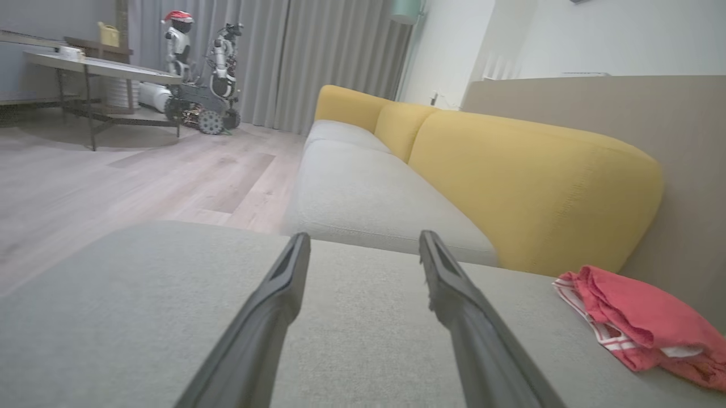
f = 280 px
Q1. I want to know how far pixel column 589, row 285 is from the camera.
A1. 0.423 m

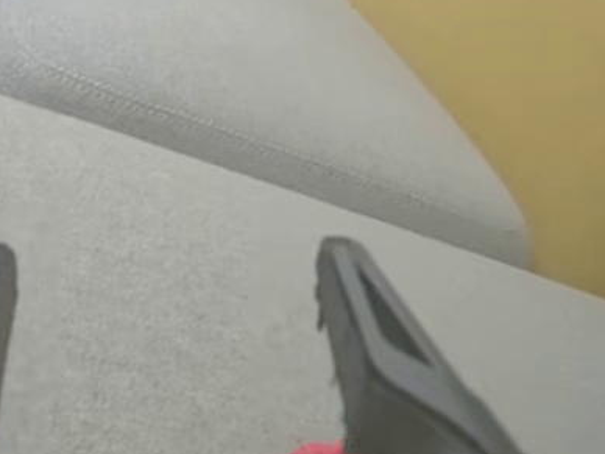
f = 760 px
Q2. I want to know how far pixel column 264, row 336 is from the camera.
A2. 0.322 m

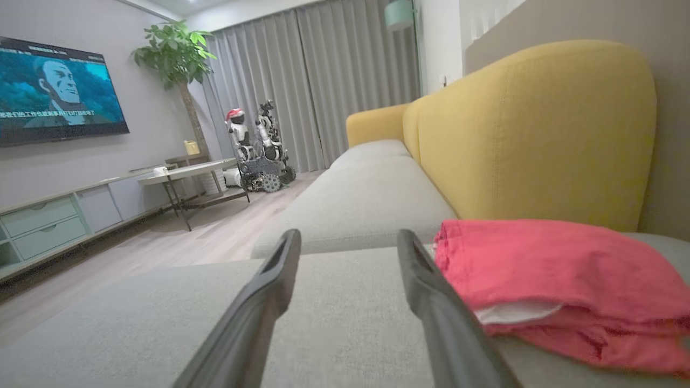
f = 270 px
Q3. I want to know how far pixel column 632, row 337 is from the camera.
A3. 0.195 m

